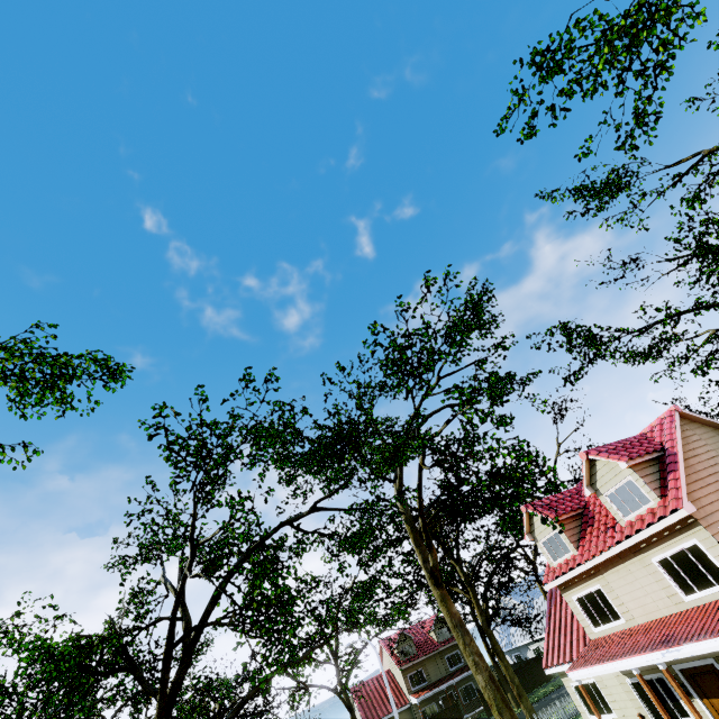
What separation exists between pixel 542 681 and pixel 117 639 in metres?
46.2

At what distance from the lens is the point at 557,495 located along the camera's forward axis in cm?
1880

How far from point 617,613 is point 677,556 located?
4242mm

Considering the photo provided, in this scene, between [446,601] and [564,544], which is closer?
[564,544]

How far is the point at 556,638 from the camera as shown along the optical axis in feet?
62.6

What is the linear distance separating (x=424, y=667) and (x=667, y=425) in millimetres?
41798

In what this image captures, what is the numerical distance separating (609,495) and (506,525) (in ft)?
41.9

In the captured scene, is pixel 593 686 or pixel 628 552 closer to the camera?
pixel 628 552

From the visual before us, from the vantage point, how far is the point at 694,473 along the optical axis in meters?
13.2

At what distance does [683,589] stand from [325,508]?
12.6m

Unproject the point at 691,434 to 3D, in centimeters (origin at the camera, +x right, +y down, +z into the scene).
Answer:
(1358, 306, 1471)

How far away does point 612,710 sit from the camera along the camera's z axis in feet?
53.2

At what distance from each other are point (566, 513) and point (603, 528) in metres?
2.09

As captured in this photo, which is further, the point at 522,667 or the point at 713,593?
the point at 522,667

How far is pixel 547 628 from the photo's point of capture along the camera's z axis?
20.2 m

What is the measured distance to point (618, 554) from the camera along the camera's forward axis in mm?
14250

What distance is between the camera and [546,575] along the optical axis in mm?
17406

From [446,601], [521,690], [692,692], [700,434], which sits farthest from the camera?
[521,690]

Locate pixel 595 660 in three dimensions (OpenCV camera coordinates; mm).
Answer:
(9091, 11553, 13820)

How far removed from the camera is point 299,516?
11.3 meters

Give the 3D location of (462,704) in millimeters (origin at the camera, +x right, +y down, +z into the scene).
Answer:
(10776, 36215, 37688)

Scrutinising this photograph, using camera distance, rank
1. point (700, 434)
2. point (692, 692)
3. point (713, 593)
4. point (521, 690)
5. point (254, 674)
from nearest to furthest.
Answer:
point (254, 674)
point (713, 593)
point (692, 692)
point (700, 434)
point (521, 690)

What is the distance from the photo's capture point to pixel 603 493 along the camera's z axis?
1452cm
